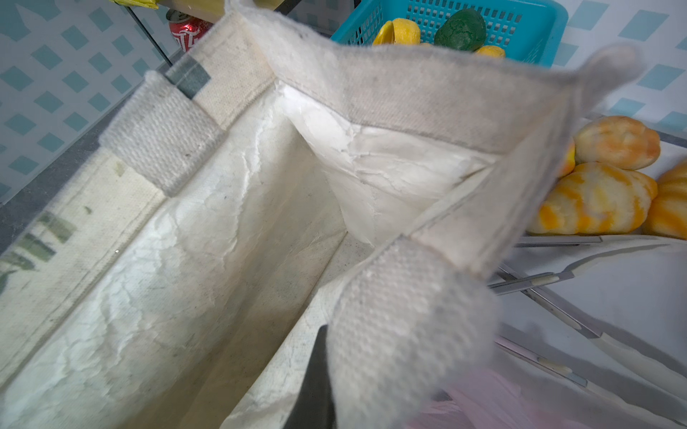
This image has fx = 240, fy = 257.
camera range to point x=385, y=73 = 8.2 centimeters
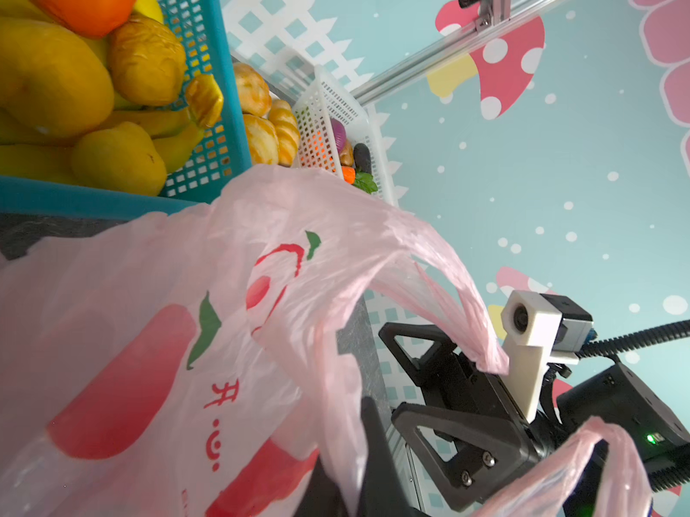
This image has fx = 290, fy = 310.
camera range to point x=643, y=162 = 49.3 centimeters
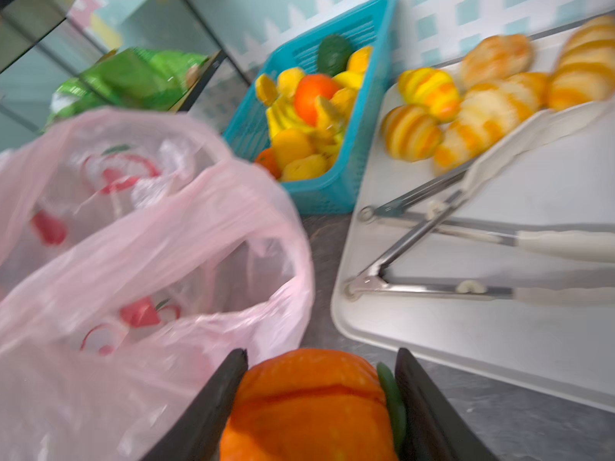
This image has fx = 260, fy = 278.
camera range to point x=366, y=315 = 26.8 centimeters
